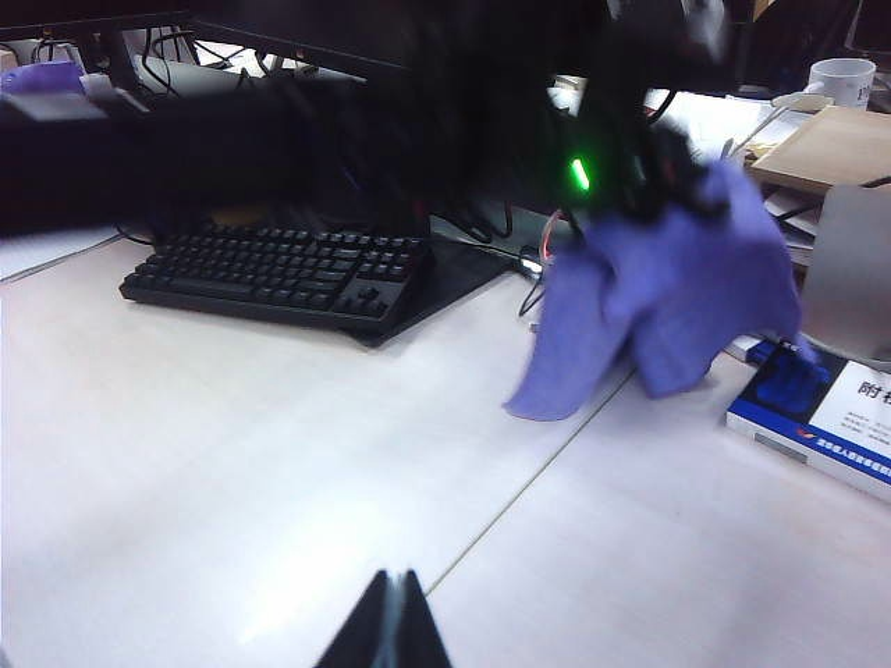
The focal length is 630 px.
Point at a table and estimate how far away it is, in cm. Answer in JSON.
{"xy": [210, 461], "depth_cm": 54.8}
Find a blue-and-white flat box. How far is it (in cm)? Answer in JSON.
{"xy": [822, 419], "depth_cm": 48.0}
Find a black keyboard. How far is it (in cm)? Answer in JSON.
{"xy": [280, 272], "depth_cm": 71.4}
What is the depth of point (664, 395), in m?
0.553
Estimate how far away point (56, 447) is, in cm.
58.1
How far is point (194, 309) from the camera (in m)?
0.746
